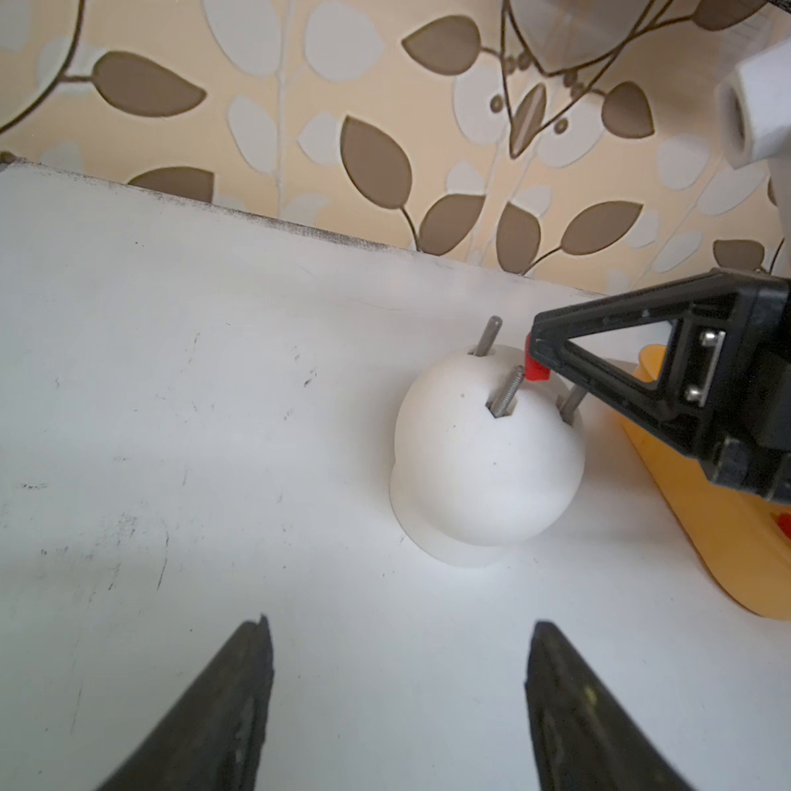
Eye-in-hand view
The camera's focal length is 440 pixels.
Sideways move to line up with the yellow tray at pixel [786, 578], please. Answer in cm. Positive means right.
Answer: 25.6
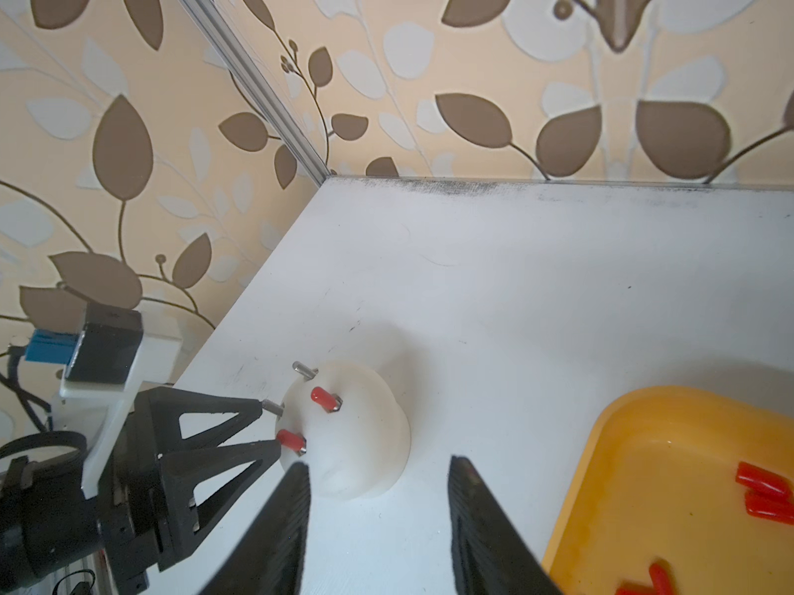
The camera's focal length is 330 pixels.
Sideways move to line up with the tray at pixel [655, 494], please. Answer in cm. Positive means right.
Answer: 19.8
